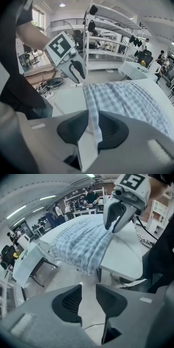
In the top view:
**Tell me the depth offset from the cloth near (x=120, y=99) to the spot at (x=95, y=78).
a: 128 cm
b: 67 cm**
a: 128 cm

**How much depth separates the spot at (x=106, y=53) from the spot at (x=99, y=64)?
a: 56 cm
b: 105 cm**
a: 56 cm

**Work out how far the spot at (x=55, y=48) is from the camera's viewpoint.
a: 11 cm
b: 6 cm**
a: 11 cm

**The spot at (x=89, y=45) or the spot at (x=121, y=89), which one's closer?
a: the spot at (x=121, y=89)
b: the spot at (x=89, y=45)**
a: the spot at (x=121, y=89)

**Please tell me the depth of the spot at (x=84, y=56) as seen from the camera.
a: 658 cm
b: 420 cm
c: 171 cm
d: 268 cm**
c: 171 cm

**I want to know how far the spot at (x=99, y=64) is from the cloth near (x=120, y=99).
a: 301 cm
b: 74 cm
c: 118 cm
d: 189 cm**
d: 189 cm

